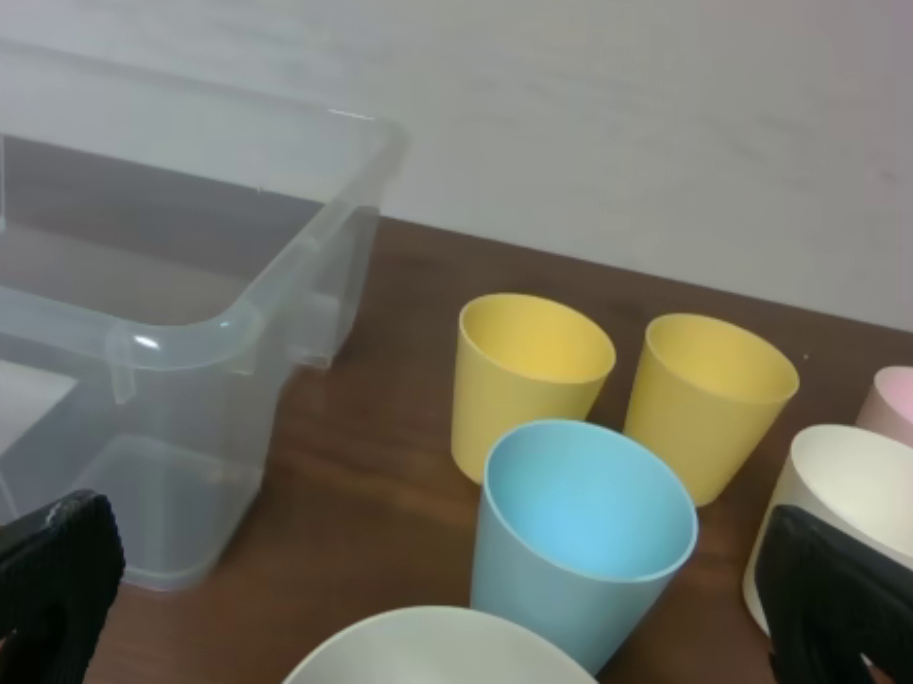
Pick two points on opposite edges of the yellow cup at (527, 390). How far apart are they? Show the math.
True size ≈ 6.8 cm
Edge pixels: (454, 384), (596, 397)
Apparent size = √((596 − 454)² + (397 − 384)²) = 143 px
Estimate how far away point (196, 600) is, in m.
0.265
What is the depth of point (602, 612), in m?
0.217
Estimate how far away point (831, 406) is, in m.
0.466
